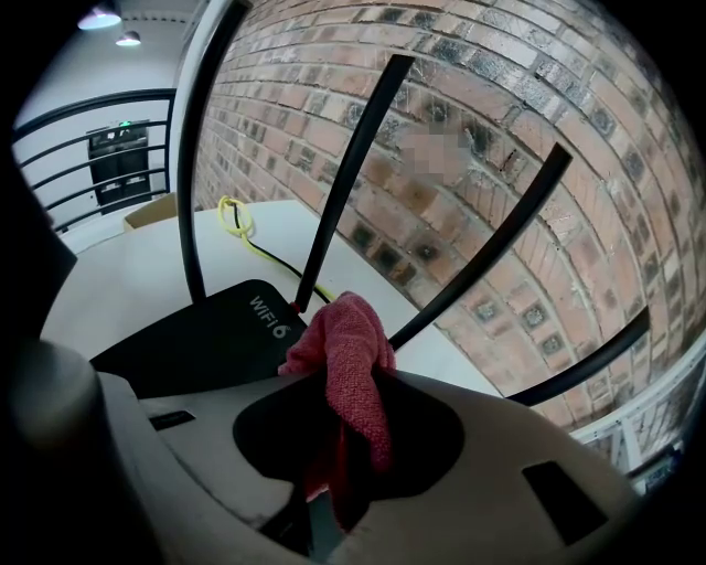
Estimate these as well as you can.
The depth at the spot at pixel x=393, y=210 is 265 mm.
Ranking the cloth seen at x=350, y=352 and the spot at pixel x=254, y=176 by depth, the farther comes out as the spot at pixel x=254, y=176.
Looking through the camera, the spot at pixel x=391, y=136 is about 214 mm away.
